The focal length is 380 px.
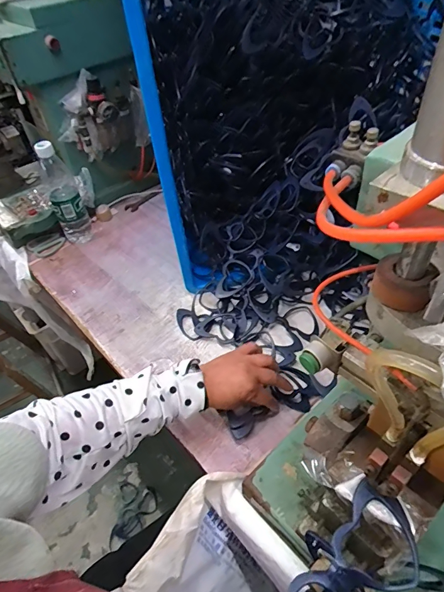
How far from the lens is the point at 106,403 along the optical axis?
439mm

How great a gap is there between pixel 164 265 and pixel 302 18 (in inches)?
20.04

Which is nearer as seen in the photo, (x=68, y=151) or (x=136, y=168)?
(x=68, y=151)

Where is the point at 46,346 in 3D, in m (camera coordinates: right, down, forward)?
(-0.621, 0.180, 1.359)

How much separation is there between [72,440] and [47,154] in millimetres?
591

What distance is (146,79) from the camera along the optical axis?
0.476 metres

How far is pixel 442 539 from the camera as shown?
0.397 meters

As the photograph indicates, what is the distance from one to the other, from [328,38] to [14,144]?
76.5 centimetres

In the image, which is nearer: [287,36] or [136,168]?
[287,36]

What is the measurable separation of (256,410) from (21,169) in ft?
3.181

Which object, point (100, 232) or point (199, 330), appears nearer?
point (199, 330)

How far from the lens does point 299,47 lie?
627 millimetres

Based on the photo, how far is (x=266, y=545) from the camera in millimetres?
444

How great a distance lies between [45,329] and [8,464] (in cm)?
104.4

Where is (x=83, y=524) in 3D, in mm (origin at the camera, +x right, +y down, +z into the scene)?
(-408, 673, 1129)

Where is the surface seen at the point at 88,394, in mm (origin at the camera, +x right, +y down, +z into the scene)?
(-153, 113, 439)

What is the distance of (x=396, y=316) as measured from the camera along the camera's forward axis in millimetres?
228

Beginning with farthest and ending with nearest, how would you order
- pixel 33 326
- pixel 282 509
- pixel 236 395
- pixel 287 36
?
pixel 33 326, pixel 287 36, pixel 236 395, pixel 282 509

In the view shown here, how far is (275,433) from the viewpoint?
541 millimetres

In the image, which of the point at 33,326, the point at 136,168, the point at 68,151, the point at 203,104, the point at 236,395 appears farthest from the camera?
the point at 33,326

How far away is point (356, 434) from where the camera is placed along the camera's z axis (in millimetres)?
341

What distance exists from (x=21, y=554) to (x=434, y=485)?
1.020 ft

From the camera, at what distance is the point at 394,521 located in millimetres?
285
